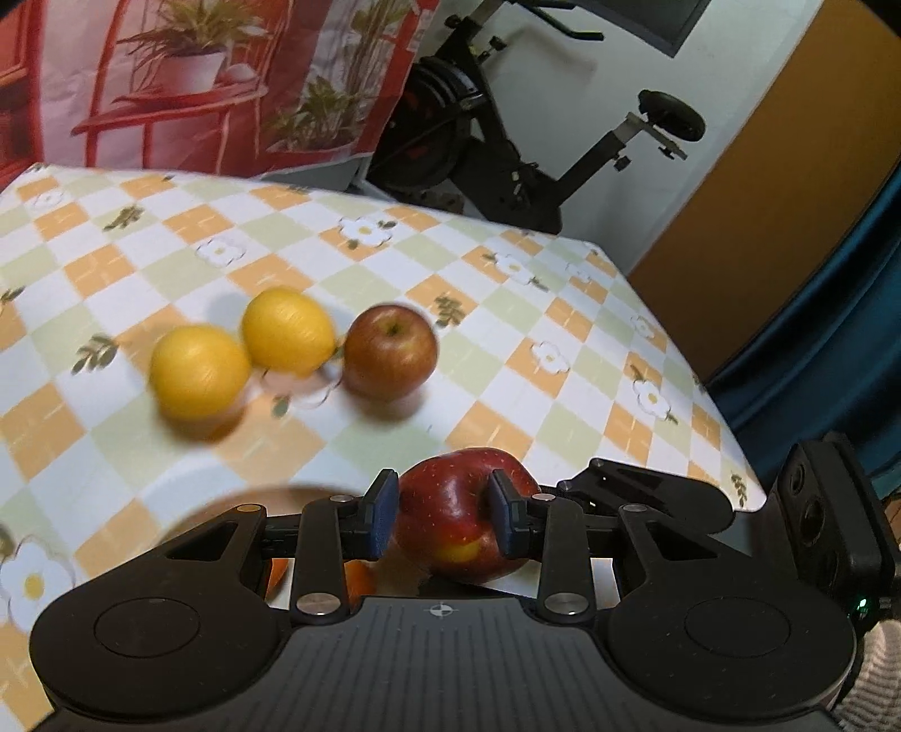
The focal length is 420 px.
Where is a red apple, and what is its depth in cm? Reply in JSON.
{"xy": [442, 527], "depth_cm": 14.8}
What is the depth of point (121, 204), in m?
0.304
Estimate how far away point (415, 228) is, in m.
0.460
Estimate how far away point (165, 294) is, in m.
0.269
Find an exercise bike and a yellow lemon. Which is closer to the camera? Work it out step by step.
Exercise bike: pixel (427, 146), depth: about 122.9 cm
Yellow lemon: pixel (286, 329), depth: about 24.1 cm
Depths: 24.1 < 122.9
Closer: yellow lemon
